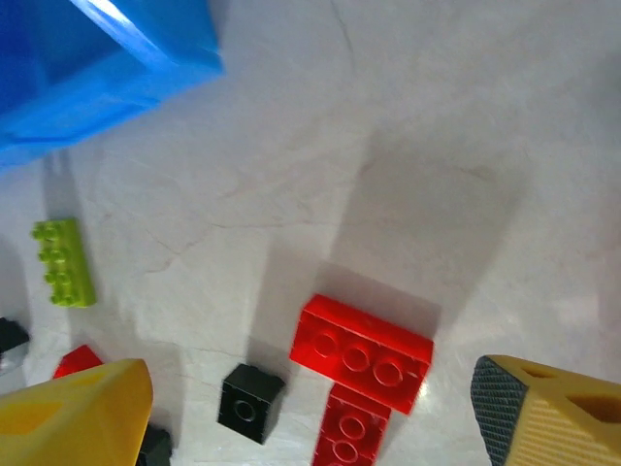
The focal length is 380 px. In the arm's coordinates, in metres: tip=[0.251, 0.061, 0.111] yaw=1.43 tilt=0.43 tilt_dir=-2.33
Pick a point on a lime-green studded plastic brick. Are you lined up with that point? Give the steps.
Lime-green studded plastic brick: pixel (61, 252)
Where the gripper would land: (385, 263)
Gap right in the image ≈ -0.216 m
Gap up in the image ≈ -0.010 m, after correcting for the viewing angle (in raw pixels, the point is above the landing spot)
Image right, in the arm's axes = (cos(yaw), sin(yaw)) = (cos(1.43), sin(1.43)) = (0.140, 0.990)
Image up, in the arm's axes = (-sin(yaw), cos(yaw)) = (-0.990, 0.140)
Move = gap right * image right + gap up * image up = -0.216 * (0.140, 0.990) + (-0.010) * (-0.990, 0.140) = (-0.020, -0.215) m
Target = tip + move = (0.251, 0.061) + (-0.020, -0.215) = (0.231, -0.154) m
Distance to move = sqrt((-0.020)^2 + (-0.215)^2) = 0.216 m
Lined up (within 0.02 m)? 0.216 >= 0.02, so no
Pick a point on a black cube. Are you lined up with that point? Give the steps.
Black cube: pixel (253, 393)
Where the gripper would land: (385, 263)
Gap right in the image ≈ -0.065 m
Gap up in the image ≈ -0.075 m
Image right, in the arm's axes = (cos(yaw), sin(yaw)) = (cos(1.43), sin(1.43)) = (0.140, 0.990)
Image up, in the arm's axes = (-sin(yaw), cos(yaw)) = (-0.990, 0.140)
Move = gap right * image right + gap up * image up = -0.065 * (0.140, 0.990) + (-0.075) * (-0.990, 0.140) = (0.065, -0.075) m
Target = tip + move = (0.251, 0.061) + (0.065, -0.075) = (0.316, -0.014) m
Distance to move = sqrt(0.065^2 + (-0.075)^2) = 0.099 m
Lined up (within 0.02 m)? 0.099 >= 0.02, so no
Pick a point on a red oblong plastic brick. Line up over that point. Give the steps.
Red oblong plastic brick: pixel (370, 354)
Where the gripper would land: (385, 263)
Gap right in the image ≈ -0.002 m
Gap up in the image ≈ -0.041 m
Image right, in the arm's axes = (cos(yaw), sin(yaw)) = (cos(1.43), sin(1.43)) = (0.140, 0.990)
Image up, in the arm's axes = (-sin(yaw), cos(yaw)) = (-0.990, 0.140)
Move = gap right * image right + gap up * image up = -0.002 * (0.140, 0.990) + (-0.041) * (-0.990, 0.140) = (0.040, -0.008) m
Target = tip + move = (0.251, 0.061) + (0.040, -0.008) = (0.291, 0.053) m
Distance to move = sqrt(0.040^2 + (-0.008)^2) = 0.041 m
Lined up before moving (within 0.02 m)? 0.041 >= 0.02, so no
